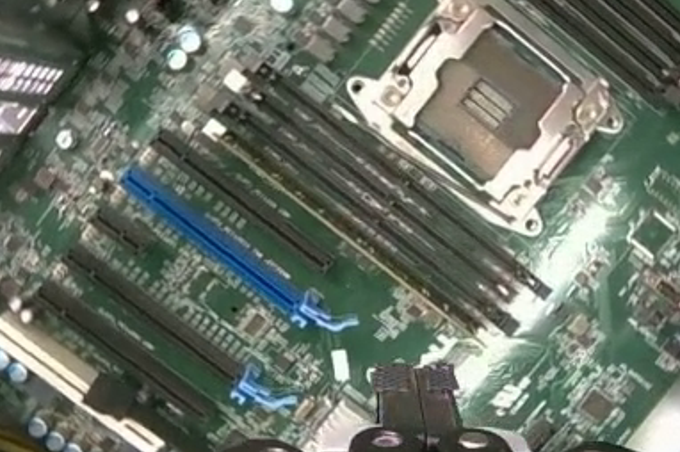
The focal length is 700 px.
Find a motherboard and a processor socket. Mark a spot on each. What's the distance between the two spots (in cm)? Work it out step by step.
Motherboard: at (383, 120), depth ≈ 29.6 cm
Processor socket: at (483, 100), depth ≈ 29.7 cm
Difference across the image ≈ 4.3 cm
Depth difference = 29.7 - 29.6 = 0.1 cm
Straight-line distance = √(difference across the image² + depth difference²) = √(4.3² + 0.1²) = 4.3 cm
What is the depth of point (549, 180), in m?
0.30
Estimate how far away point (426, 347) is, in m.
0.30
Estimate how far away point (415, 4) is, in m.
0.29
